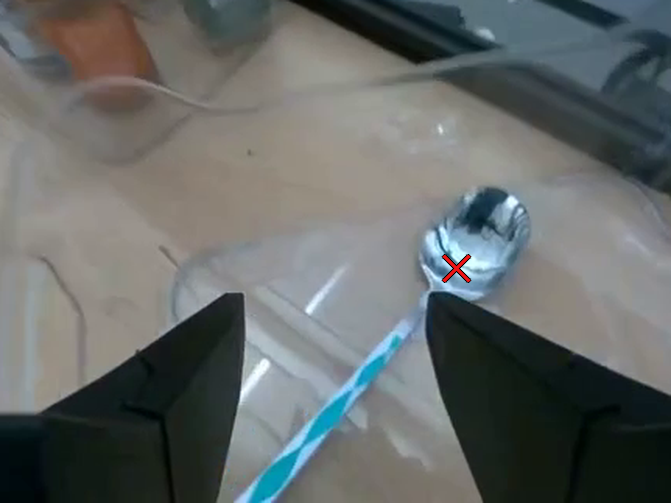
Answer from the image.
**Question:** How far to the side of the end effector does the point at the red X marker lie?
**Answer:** Right by 0.060 metres.

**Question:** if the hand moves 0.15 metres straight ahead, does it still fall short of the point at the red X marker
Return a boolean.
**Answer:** False

